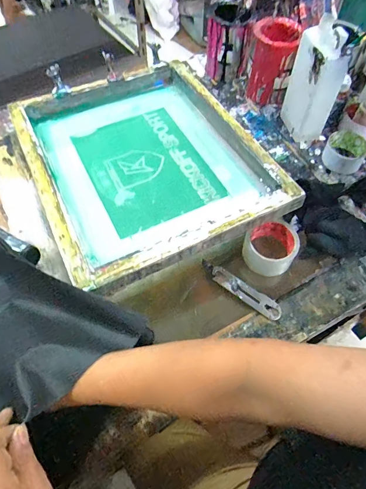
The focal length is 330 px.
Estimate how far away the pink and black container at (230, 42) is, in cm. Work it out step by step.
Edge pixels: (232, 2), (216, 83)
Real size: about 19.8 cm
Apparent size = sqrt((232 - 216)^2 + (83 - 2)^2) = 83 px
Depth = focal length * real size / apparent size = 330 * 19.8 / 83 = 78.7 cm
